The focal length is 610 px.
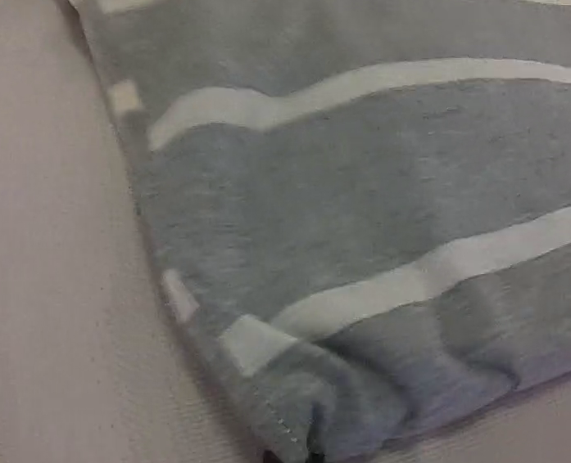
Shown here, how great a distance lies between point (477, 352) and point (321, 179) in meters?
0.081

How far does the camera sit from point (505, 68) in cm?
27.1

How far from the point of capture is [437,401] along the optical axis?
0.179 meters

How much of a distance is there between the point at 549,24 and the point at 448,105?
0.112m

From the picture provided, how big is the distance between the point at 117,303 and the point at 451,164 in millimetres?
135

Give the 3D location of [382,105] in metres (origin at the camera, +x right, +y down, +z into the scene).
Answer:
(0.038, -0.050, 0.239)

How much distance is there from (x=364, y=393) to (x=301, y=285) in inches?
1.59

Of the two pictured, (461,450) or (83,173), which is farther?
(83,173)

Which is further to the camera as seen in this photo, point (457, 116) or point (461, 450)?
point (457, 116)

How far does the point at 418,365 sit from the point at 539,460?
2.37 inches

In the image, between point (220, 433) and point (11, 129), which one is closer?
point (220, 433)

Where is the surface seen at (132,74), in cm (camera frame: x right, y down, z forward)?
(-6.0, -6.3, 23.2)

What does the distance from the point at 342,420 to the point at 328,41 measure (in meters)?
0.161

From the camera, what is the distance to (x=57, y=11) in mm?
261

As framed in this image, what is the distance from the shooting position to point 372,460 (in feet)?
0.574

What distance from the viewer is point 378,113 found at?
0.774ft

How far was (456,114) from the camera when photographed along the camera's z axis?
0.248 meters

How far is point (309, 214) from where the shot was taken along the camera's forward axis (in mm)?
210

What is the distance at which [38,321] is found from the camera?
19.2 centimetres

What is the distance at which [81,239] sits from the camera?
0.682 feet

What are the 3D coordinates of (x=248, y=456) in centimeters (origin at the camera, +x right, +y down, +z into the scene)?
(-1.2, 6.9, 18.0)
